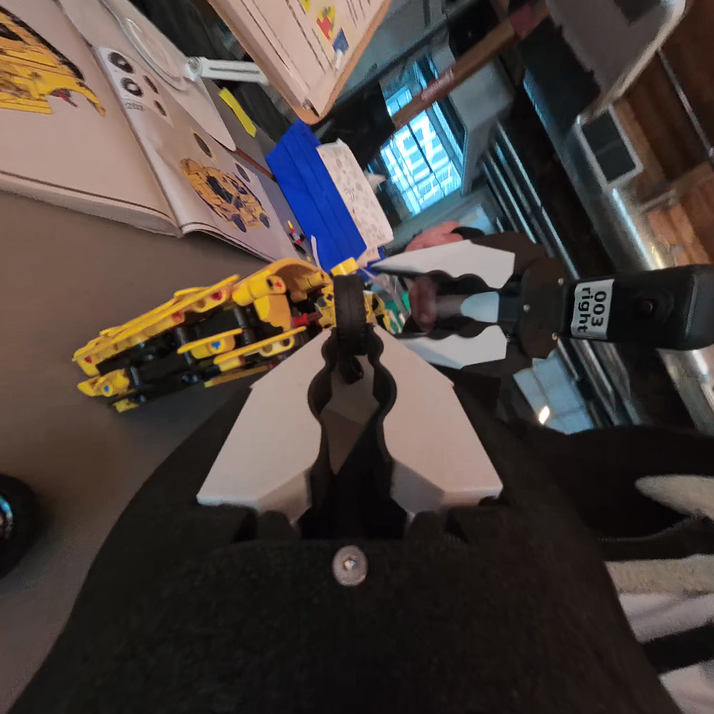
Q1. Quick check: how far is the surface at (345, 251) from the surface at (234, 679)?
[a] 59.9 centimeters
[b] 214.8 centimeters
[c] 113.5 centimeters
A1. a

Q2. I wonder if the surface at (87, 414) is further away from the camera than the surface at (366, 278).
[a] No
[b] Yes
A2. a

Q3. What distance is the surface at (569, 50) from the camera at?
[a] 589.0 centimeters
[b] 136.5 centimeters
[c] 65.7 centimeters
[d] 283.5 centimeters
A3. c

